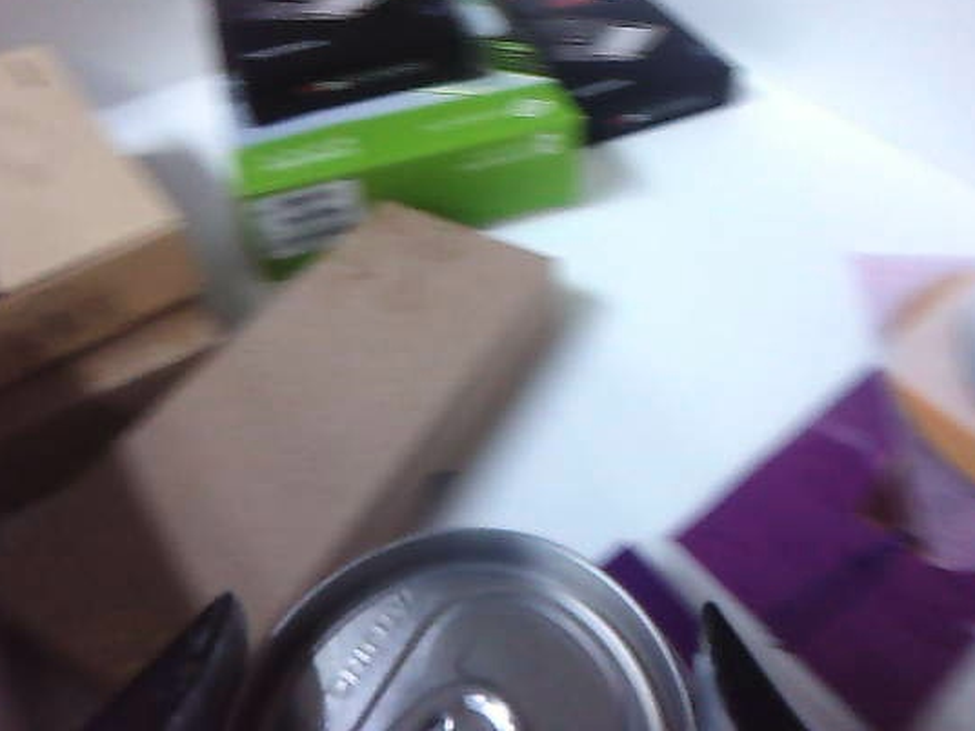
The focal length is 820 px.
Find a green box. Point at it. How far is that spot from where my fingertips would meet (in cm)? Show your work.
Where the fingertips would meet: pixel (468, 613), depth: about 9.6 cm
Green box: pixel (481, 150), depth: about 33.1 cm
Forward = object depth - fingertip depth = 33.1 - 9.6 = 23.5 cm
Right of the fingertips: about -1.7 cm
Down from the fingertips: about -9.4 cm
Straight-line distance = sqrt(forward^2 + right^2 + down^2) = sqrt(23.5^2 + (-1.7)^2 + (-9.4)^2) = 25.4 cm
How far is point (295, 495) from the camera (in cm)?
23.1
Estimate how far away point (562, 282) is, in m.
0.338
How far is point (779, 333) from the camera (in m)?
0.319
